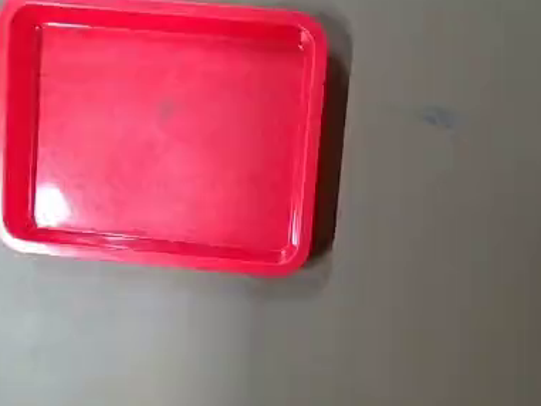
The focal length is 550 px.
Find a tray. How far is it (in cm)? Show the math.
Location: (156, 121)
Endpoints: (143, 262), (165, 0)
Apparent size = sqrt((165 - 143)^2 + (262 - 0)^2) = 263 px
Actual size: about 26.1 cm
Distance = focal length * actual size / apparent size = 550 * 26.1 / 263 = 54.6 cm
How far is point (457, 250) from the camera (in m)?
0.58
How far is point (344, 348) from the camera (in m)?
0.60
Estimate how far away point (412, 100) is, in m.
0.57
